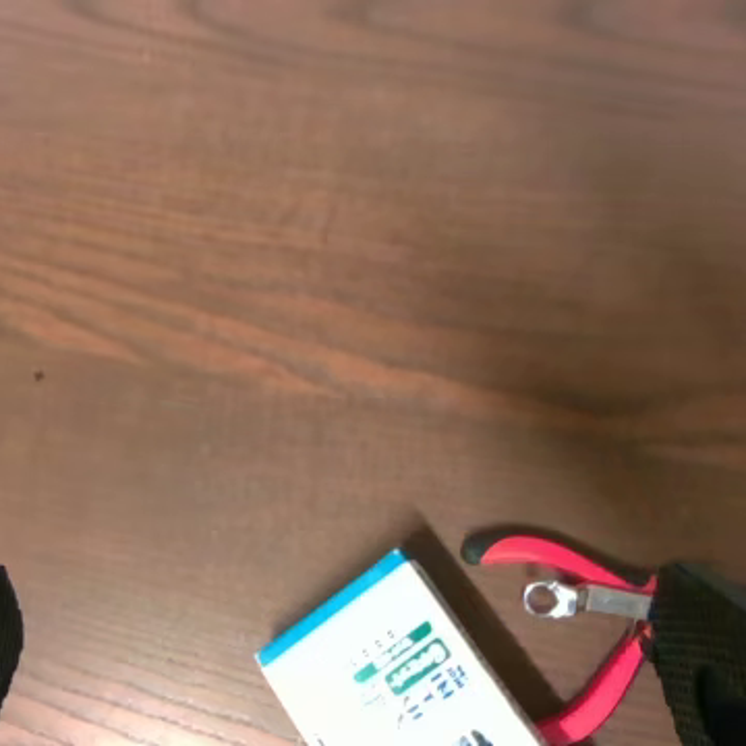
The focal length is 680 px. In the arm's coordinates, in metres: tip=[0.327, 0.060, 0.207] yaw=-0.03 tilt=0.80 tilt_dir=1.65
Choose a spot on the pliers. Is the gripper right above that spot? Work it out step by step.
Pliers: pixel (504, 546)
Going straight down, the gripper lands at: (373, 625)
Offset right in the picture ≈ 0.057 m
Offset up in the picture ≈ 0.034 m
Picture right, in the arm's axes = (cos(yaw), sin(yaw)) = (cos(-0.03), sin(-0.03)) = (1.000, -0.030)
Picture up, in the arm's axes = (-sin(yaw), cos(yaw)) = (0.030, 1.000)
Move = offset right * picture right + offset up * picture up = 0.057 * (1.000, -0.030) + 0.034 * (0.030, 1.000) = (0.058, 0.032) m
New position = tip + move = (0.327, 0.060) + (0.058, 0.032) = (0.385, 0.092) m
Length of the move = sqrt(0.058^2 + 0.032^2) = 0.066 m
Lined up (within 0.02 m)? 0.066 >= 0.02, so no
